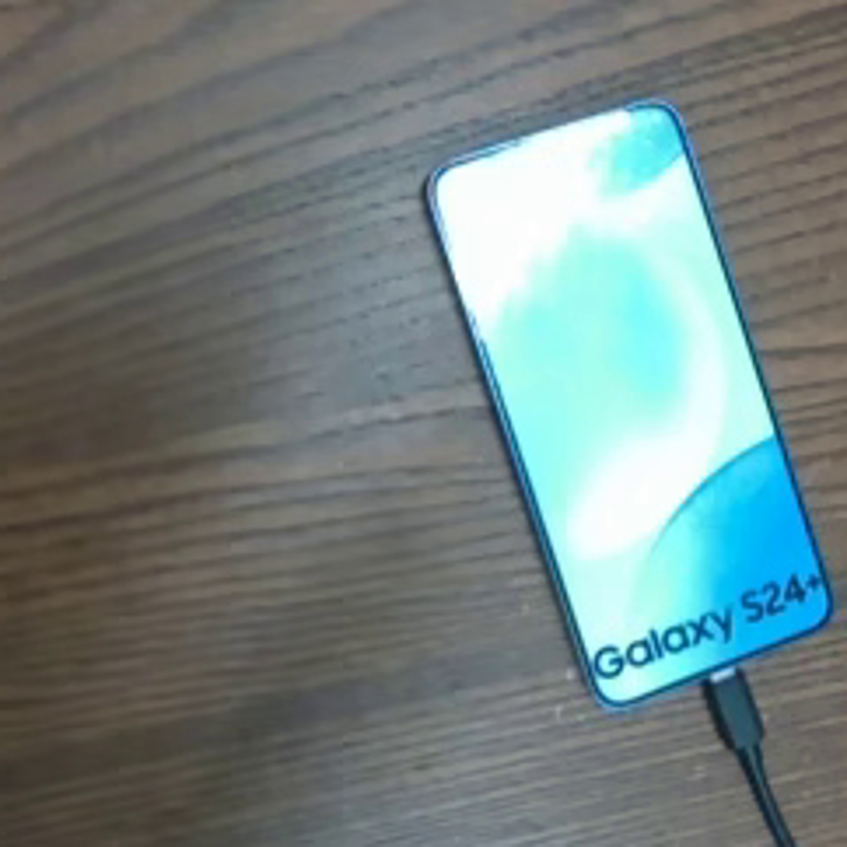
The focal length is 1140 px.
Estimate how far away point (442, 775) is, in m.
0.313
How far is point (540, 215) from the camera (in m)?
0.314
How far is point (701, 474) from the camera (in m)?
0.319
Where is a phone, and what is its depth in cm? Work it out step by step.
Position in the image: (568, 208)
Opposite edges: (543, 130), (723, 668)
Size in pixels = sqrt((723 - 543)^2 + (668 - 130)^2) = 567 px
Real size ≈ 15.8 cm
Depth = focal length * real size / size in pixels = 1140 * 15.8 / 567 = 31.8 cm
